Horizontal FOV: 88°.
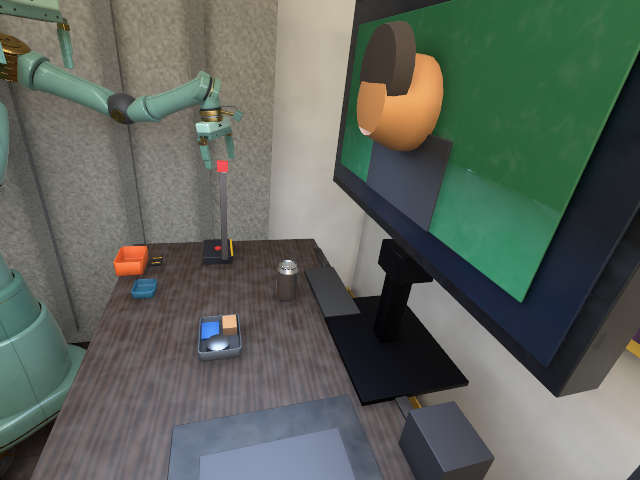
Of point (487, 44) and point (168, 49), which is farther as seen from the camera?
point (168, 49)

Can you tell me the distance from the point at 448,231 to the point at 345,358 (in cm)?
43.6

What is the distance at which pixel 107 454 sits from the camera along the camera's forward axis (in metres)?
0.579

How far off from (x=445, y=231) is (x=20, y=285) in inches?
52.33

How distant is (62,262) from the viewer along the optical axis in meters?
1.482

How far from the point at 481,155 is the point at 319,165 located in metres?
1.449

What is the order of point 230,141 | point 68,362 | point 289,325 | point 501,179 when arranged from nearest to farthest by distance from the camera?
1. point 501,179
2. point 289,325
3. point 230,141
4. point 68,362

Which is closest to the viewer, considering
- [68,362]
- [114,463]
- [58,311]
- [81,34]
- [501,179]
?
[501,179]

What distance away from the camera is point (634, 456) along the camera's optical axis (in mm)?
757

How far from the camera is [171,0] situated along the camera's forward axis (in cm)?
117.6

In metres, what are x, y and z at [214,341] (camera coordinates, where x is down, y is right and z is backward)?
(0.245, -0.255, -0.798)

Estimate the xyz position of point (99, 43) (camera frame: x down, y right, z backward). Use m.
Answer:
(-0.686, -0.770, -1.152)

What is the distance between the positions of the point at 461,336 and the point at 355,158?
84.9 cm

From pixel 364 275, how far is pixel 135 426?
1647 mm

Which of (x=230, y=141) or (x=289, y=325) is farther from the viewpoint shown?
(x=230, y=141)

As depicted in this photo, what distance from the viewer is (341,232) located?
2.117 metres

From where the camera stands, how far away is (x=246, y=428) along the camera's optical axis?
63.8 cm

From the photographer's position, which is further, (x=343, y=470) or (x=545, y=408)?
(x=545, y=408)

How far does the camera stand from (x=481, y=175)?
475mm

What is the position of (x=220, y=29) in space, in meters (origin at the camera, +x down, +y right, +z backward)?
(-0.800, -0.378, -1.254)

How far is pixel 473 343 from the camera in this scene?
1231 millimetres

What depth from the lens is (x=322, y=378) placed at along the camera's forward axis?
30.46 inches

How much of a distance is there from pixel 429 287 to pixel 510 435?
1.964 feet
